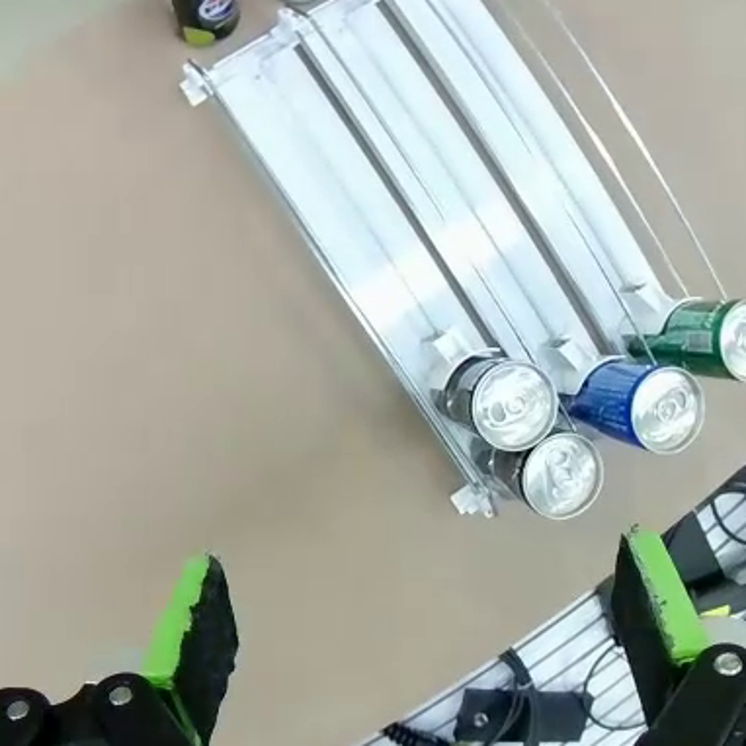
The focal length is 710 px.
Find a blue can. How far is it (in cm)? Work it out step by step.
Pixel: (649, 407)
Edges: (623, 439), (647, 365)
Size in pixels = sqrt((647 - 623)**2 + (439 - 365)**2) = 78 px
Physical size ~ 4.6 cm
Distance = focal length * physical size / size in pixels = 710 * 4.6 / 78 = 41.9 cm
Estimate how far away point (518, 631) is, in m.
0.540
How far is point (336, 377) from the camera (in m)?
0.508
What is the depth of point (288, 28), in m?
0.475
